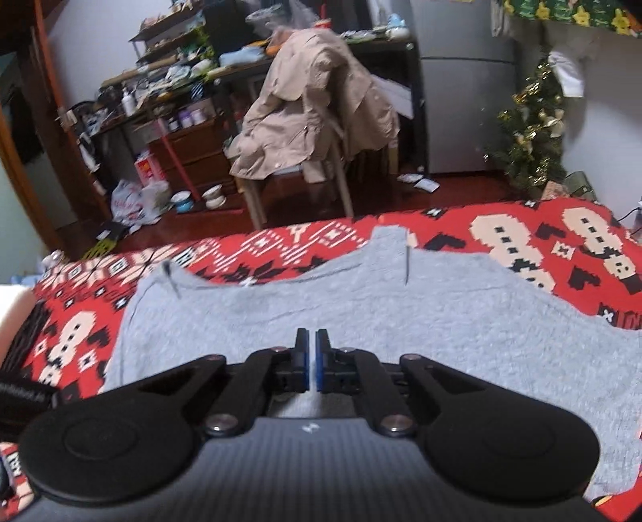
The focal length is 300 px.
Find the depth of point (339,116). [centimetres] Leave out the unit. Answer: 87.9
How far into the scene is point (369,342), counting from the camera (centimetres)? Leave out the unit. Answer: 19.4
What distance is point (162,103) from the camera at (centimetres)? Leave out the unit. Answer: 143.2
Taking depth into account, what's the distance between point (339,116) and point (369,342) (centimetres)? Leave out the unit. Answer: 86.7
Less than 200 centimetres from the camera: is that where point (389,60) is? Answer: yes
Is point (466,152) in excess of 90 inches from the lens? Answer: no
